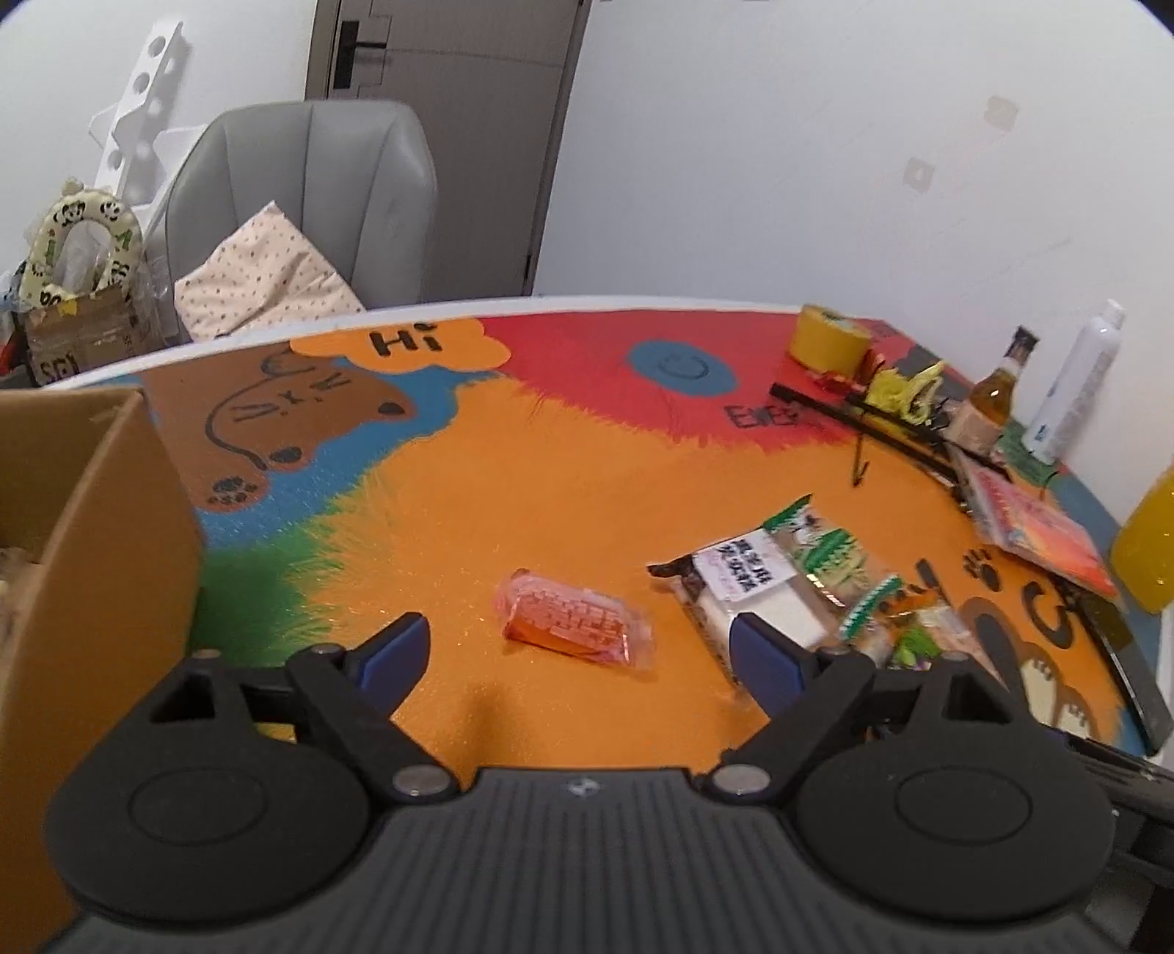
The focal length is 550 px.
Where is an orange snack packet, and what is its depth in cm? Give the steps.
Pixel: (574, 626)
Edge pixels: (496, 599), (651, 642)
Apparent span = sqrt((651 - 496)^2 + (642 - 599)^2) = 161 px
Physical span: about 6.8 cm
Depth = focal length * physical span / apparent span = 550 * 6.8 / 161 = 23.2 cm
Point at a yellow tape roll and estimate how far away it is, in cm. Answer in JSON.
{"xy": [830, 340], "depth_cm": 48.0}
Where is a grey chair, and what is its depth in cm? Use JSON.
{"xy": [309, 199], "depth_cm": 76.1}
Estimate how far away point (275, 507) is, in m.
0.248
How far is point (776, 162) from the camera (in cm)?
92.9
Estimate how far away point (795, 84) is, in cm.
81.6
